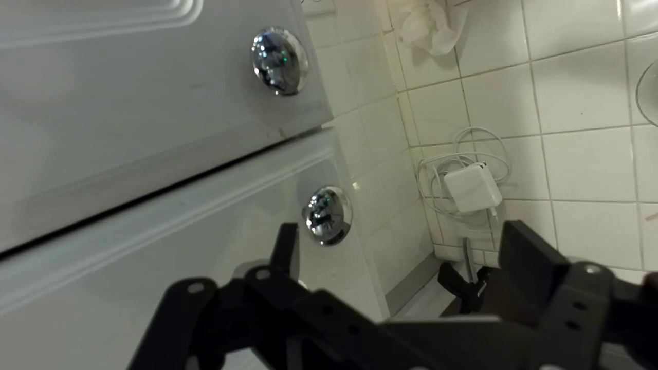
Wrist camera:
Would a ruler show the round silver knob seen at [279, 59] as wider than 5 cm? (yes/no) no
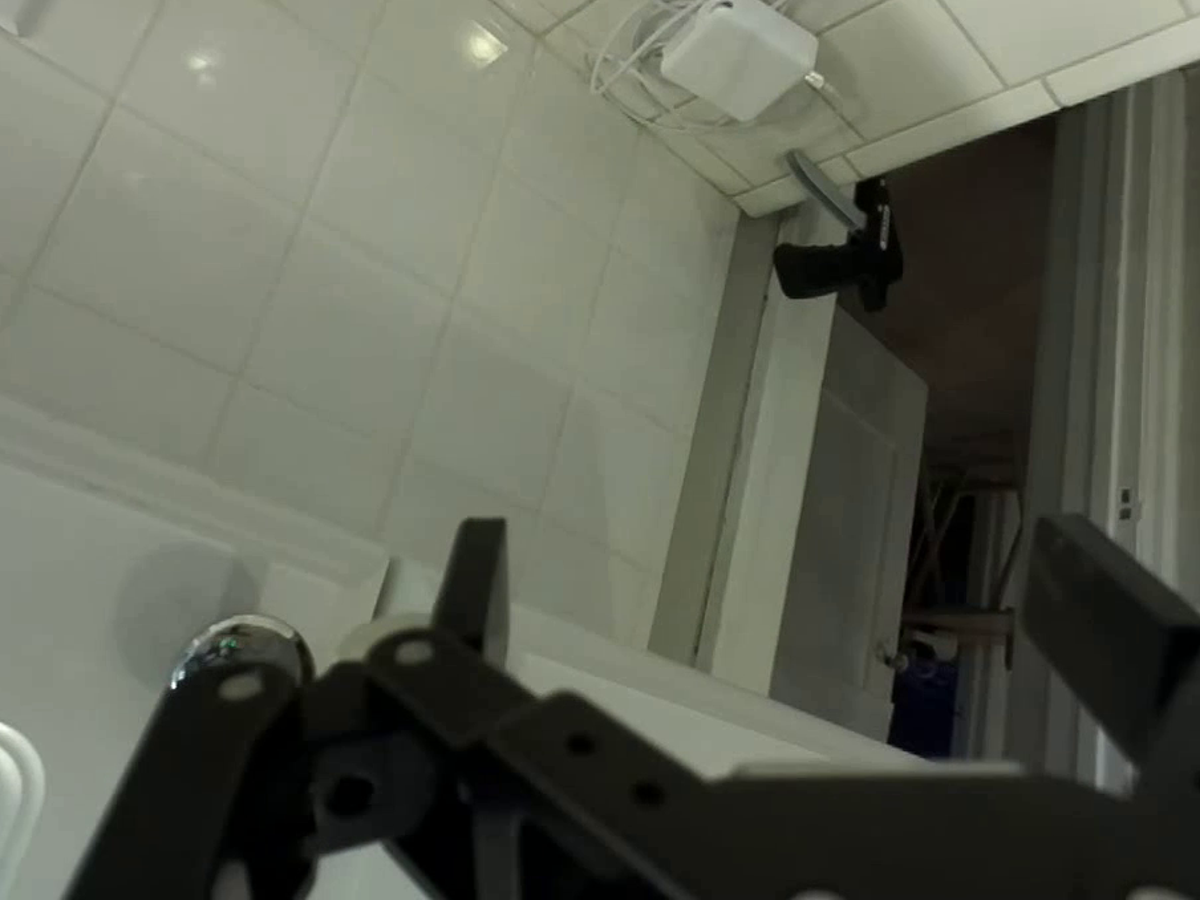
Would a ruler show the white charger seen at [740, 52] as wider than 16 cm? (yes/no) no
